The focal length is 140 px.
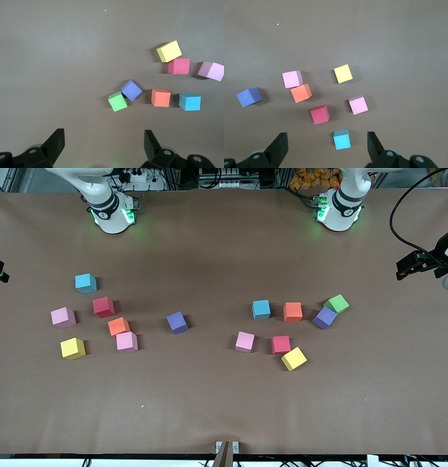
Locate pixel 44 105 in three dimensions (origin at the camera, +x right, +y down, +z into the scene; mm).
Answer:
(-326, 94, 635)

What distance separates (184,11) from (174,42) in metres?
0.151

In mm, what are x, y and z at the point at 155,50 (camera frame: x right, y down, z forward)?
(180, -146, 572)

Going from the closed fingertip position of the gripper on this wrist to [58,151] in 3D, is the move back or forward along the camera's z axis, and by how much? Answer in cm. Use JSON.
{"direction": "back", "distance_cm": 3.1}

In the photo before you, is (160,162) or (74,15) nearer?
(160,162)

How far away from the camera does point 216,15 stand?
0.538 m

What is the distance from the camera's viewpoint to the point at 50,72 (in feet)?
1.978

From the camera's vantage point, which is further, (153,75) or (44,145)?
(153,75)

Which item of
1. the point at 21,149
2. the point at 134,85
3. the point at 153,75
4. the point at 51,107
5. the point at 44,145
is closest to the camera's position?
the point at 44,145

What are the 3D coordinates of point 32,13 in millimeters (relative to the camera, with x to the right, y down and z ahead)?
(-333, -297, 554)

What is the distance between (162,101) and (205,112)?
243 mm

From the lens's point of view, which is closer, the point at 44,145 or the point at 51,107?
the point at 44,145

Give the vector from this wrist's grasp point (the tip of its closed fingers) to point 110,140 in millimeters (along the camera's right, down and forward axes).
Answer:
(-1, 205, 498)

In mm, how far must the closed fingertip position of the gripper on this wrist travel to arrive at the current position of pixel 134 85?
396

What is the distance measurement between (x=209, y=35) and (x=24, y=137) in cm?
96.4

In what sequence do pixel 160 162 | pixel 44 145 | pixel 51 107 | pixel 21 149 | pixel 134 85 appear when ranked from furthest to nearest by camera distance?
pixel 21 149 > pixel 51 107 > pixel 134 85 > pixel 44 145 > pixel 160 162

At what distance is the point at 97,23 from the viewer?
555 mm

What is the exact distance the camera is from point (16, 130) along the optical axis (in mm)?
665

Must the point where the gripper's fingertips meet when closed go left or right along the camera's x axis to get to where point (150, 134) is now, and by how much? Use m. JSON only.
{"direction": "right", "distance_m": 0.048}

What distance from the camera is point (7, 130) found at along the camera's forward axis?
2.185 ft

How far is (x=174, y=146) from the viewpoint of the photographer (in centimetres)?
65.8

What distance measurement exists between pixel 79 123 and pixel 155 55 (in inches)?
18.35

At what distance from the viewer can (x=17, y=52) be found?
0.588 m

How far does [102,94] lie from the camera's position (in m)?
0.616

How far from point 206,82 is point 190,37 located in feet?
0.700

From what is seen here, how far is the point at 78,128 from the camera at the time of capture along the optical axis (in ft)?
2.147

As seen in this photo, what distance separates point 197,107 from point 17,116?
815mm
